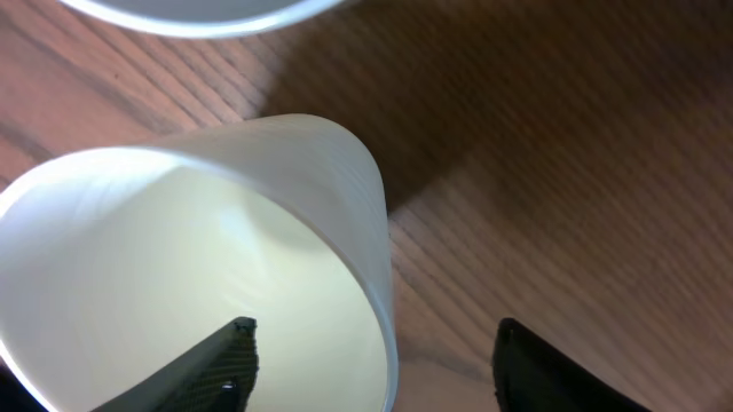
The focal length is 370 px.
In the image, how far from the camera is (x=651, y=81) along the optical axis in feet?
0.369

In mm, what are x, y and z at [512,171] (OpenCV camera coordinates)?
(50, -13, 129)

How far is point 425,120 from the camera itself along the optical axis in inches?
4.94

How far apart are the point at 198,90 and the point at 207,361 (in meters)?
0.096

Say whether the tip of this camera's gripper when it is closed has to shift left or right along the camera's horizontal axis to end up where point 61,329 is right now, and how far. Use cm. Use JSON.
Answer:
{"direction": "left", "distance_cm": 6.1}

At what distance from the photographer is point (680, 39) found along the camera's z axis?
0.107 m

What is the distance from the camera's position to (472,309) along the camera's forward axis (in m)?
0.154

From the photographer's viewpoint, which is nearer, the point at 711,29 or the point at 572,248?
the point at 711,29

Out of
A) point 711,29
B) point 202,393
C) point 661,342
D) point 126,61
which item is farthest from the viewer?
point 661,342

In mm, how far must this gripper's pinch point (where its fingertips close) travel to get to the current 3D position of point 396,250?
55

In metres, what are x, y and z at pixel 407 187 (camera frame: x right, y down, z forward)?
(0.014, -0.008, 0.136)

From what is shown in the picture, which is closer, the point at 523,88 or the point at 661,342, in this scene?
the point at 523,88

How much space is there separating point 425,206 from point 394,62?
51 millimetres

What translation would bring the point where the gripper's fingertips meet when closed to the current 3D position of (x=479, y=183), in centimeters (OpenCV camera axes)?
(4.0, -4.2, 3.7)

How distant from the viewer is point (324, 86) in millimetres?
125

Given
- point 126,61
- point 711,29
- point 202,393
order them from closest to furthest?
point 202,393 → point 711,29 → point 126,61

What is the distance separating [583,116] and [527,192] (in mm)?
30

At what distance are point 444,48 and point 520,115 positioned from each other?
0.033 meters

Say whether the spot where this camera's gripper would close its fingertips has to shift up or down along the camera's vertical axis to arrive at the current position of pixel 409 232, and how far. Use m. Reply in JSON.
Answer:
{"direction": "up", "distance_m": 0.024}

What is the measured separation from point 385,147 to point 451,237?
0.043 metres

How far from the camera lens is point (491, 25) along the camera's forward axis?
0.112 meters

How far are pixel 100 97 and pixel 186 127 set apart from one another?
0.033 m

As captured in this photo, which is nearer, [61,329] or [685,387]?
[61,329]

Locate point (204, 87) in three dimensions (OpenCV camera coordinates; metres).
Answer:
(-0.058, -0.042, 0.130)

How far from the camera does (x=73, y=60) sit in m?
0.131

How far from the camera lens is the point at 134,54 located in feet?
0.419

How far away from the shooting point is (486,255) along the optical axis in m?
0.143
